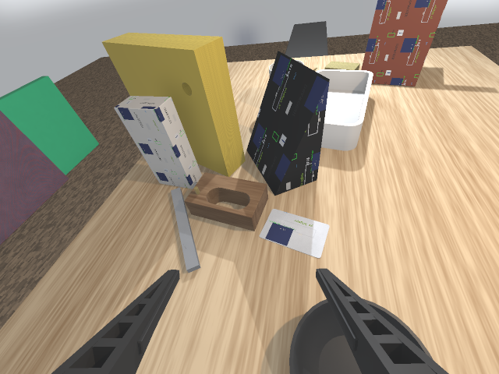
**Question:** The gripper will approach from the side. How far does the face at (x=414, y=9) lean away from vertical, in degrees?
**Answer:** 12°

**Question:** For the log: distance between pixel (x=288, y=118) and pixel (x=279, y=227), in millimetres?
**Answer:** 160 mm

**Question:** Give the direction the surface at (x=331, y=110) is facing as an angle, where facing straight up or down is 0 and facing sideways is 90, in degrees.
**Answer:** 0°

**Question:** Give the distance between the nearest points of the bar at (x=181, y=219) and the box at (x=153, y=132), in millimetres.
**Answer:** 7 mm

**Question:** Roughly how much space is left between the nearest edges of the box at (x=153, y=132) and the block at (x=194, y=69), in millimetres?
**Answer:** 21 mm

